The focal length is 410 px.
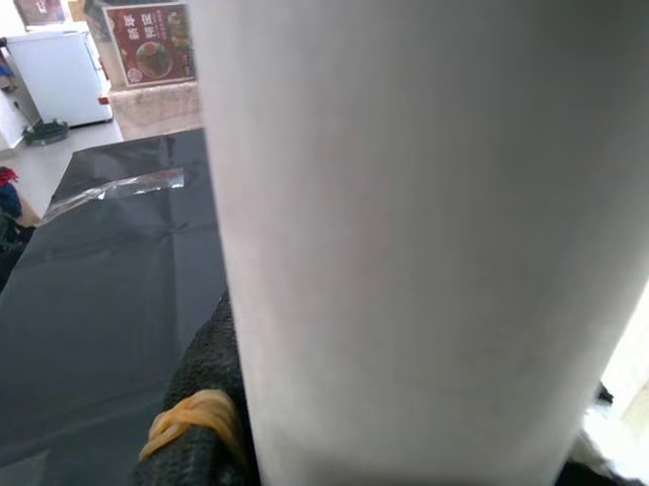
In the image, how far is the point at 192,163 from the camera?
0.557 m

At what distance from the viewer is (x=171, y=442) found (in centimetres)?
6.4

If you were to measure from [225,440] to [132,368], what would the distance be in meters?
0.236

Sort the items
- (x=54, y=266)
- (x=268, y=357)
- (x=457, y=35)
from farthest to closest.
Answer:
(x=54, y=266), (x=268, y=357), (x=457, y=35)

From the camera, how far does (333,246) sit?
0.048 meters

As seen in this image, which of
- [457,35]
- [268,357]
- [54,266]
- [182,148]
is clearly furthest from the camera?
[182,148]

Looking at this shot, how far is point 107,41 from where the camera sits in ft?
3.444

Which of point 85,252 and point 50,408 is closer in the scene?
point 50,408

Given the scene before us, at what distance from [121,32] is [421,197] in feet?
4.056

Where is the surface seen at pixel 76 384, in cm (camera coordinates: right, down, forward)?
(-15.9, 9.5, 26.2)

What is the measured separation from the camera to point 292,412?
0.205 ft

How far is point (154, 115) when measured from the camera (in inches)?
43.85

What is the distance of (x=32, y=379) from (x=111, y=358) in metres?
0.048

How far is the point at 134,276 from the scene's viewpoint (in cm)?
35.2

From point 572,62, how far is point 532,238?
18 mm

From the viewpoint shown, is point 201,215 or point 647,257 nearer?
point 647,257

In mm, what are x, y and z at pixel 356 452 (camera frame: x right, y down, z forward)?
(5, 33, 62)

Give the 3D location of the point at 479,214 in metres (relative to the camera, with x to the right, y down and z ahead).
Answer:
(0.017, -0.002, 0.045)

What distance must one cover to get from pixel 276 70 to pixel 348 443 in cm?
5.3

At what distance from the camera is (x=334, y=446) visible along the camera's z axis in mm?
63

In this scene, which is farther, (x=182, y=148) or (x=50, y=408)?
(x=182, y=148)

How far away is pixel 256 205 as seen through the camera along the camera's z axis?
51 millimetres

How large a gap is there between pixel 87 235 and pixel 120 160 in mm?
220
